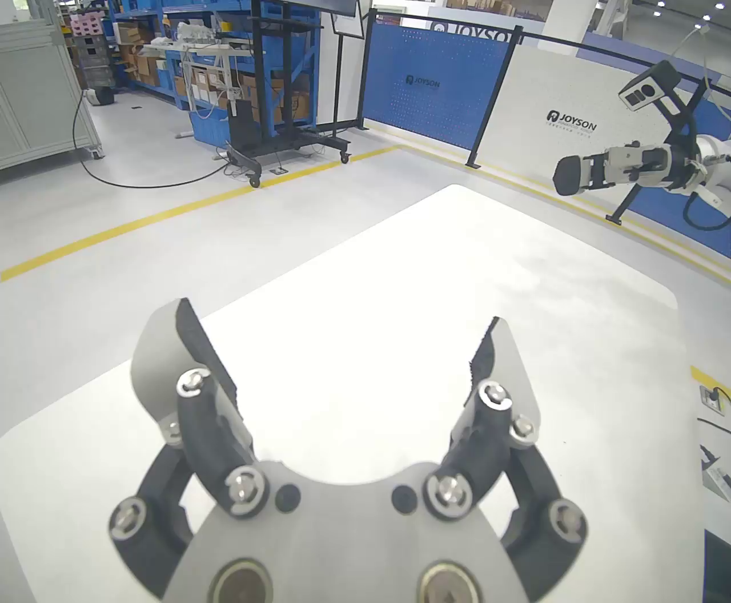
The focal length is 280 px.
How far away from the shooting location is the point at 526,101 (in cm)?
231.2

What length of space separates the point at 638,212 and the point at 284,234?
300.6 centimetres

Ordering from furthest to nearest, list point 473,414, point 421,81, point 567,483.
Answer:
point 421,81 → point 567,483 → point 473,414

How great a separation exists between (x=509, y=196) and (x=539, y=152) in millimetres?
562

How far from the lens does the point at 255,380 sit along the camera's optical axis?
29.3 cm

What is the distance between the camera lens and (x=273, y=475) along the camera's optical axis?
61 mm

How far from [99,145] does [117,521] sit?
3124 mm

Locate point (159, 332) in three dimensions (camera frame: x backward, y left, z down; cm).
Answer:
(-9.2, 6.5, 0.9)

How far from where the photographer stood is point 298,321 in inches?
14.11

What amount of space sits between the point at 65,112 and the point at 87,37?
9.409 feet

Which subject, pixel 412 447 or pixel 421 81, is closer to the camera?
pixel 412 447

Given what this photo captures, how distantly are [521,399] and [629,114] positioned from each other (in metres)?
3.200

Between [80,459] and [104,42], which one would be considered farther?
[104,42]

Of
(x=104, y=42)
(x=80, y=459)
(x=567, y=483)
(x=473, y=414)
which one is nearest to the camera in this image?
(x=473, y=414)

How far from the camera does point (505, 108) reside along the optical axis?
2442 millimetres

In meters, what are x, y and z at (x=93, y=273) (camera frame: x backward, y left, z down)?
(-1.203, 1.183, -0.153)

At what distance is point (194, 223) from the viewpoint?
61.71 inches

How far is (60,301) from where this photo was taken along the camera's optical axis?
107.5 cm

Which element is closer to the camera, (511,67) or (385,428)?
(385,428)

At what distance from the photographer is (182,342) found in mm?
90

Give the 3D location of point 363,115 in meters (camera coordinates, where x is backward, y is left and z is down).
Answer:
(-3.402, -0.184, -2.432)

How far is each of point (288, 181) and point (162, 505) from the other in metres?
2.309

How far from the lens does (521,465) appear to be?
77 millimetres
